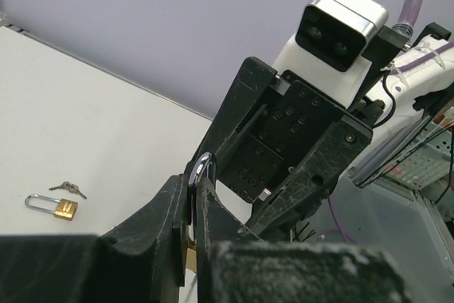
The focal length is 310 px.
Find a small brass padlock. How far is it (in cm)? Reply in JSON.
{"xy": [65, 211], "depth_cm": 47.1}
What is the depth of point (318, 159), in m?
0.192
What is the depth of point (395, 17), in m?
0.612
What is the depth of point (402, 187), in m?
0.927
